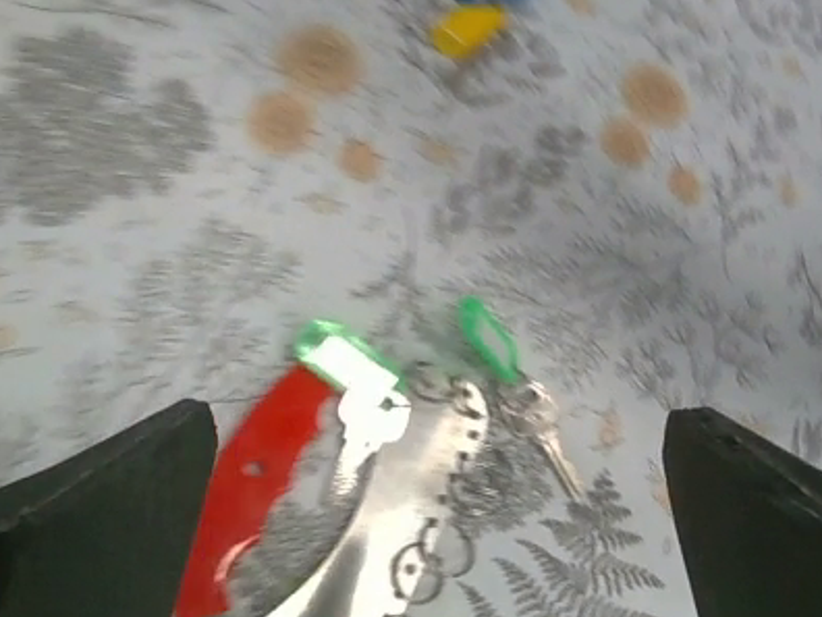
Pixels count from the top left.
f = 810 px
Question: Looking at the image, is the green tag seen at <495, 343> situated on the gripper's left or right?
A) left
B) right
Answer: B)

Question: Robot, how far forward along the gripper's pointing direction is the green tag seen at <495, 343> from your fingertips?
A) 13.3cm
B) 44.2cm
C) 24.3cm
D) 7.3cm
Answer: A)

